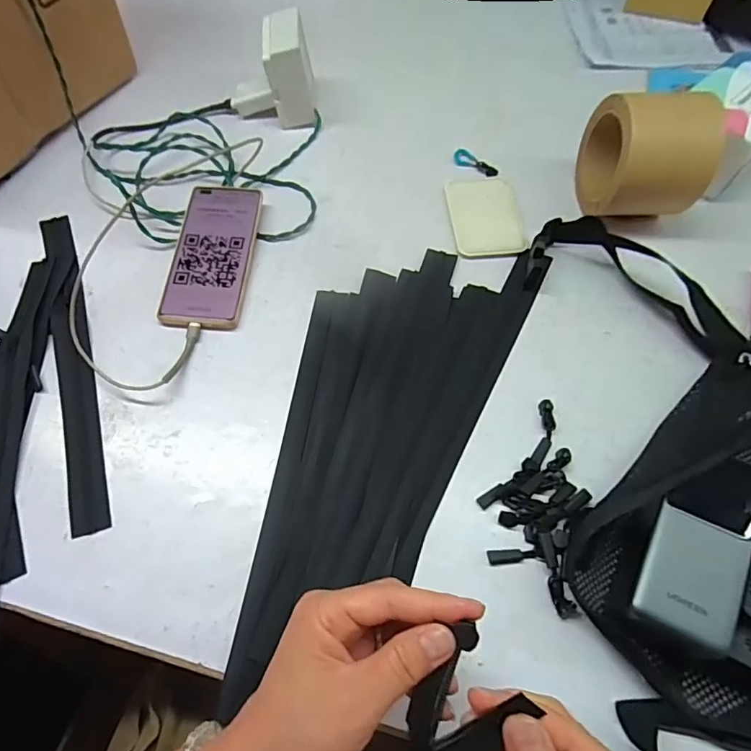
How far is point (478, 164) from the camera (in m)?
0.55
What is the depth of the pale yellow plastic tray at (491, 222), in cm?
51.1
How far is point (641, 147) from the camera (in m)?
0.42
